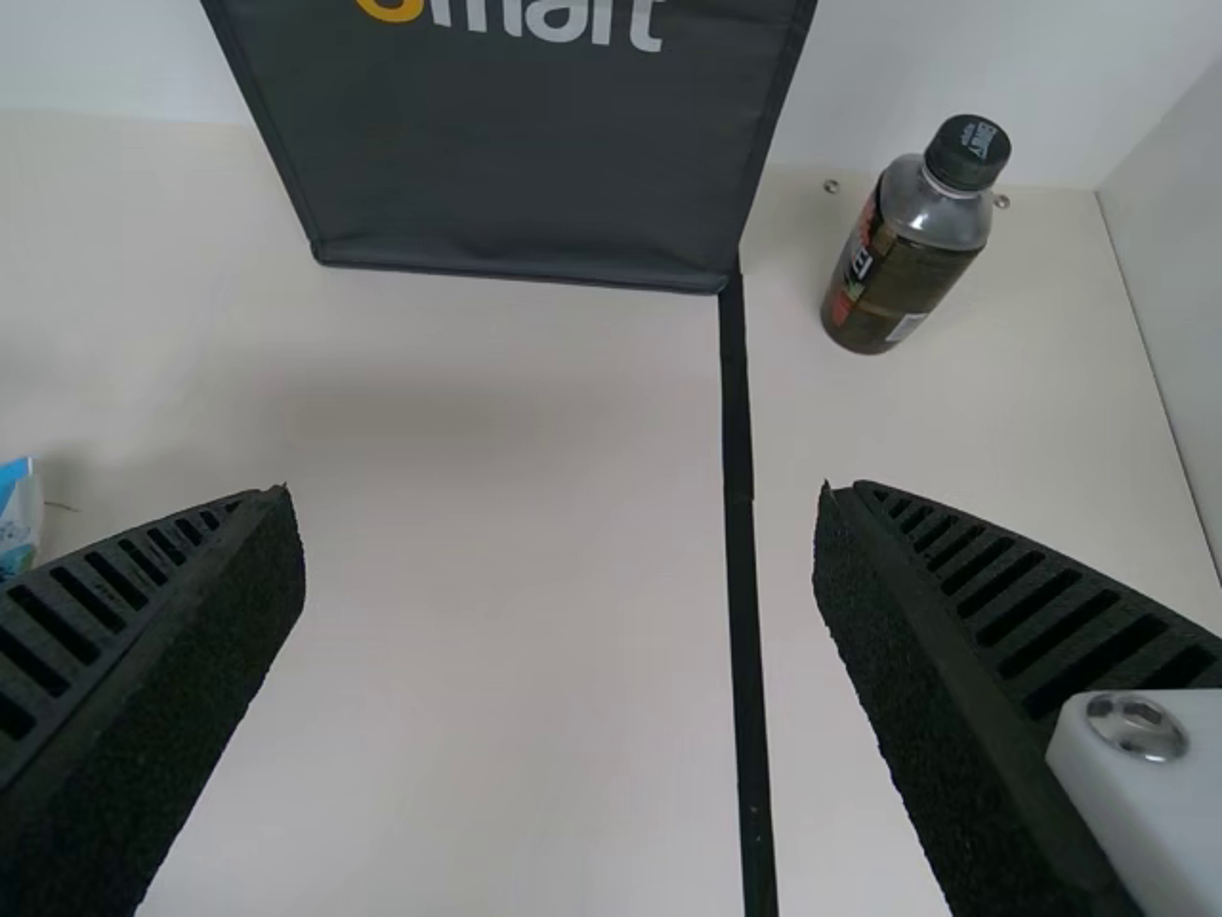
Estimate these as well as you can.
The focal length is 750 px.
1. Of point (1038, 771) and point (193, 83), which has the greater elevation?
Point (1038, 771)
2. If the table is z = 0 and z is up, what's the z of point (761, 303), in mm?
Approximately 0 millimeters
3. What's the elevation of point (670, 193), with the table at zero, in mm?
Approximately 85 millimeters
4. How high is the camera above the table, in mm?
Approximately 432 millimeters
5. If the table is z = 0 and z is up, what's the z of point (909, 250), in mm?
Approximately 104 millimeters
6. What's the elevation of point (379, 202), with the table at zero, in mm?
Approximately 58 millimeters
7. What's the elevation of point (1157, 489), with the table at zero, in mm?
Approximately 0 millimeters
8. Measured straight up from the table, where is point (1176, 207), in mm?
Approximately 61 millimeters
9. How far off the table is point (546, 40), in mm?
Approximately 182 millimeters
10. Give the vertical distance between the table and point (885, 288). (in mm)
Approximately 70 millimeters
